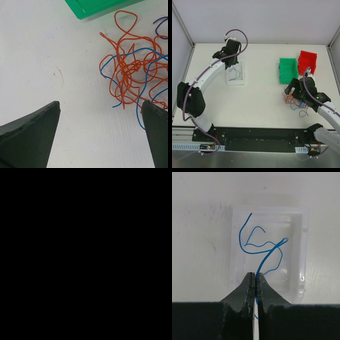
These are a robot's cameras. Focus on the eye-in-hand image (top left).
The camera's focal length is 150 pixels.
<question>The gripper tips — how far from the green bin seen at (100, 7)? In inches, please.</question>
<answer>Around 5.5 in, I'd say.</answer>
